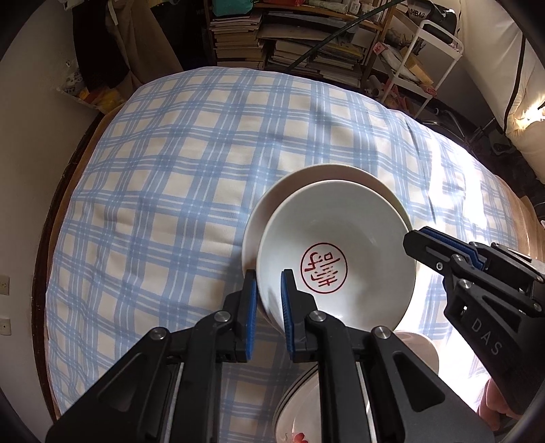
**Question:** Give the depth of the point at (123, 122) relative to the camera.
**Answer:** 264 millimetres

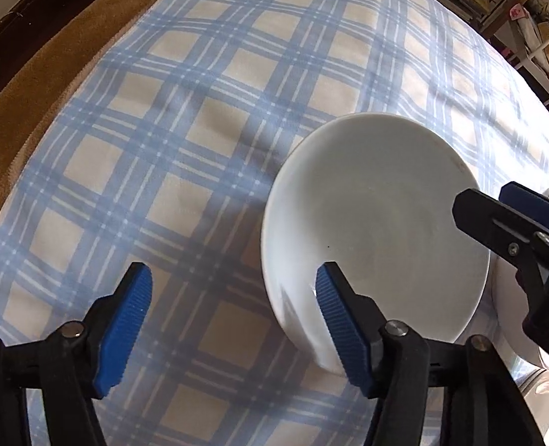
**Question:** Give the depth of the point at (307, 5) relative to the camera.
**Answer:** 205 millimetres

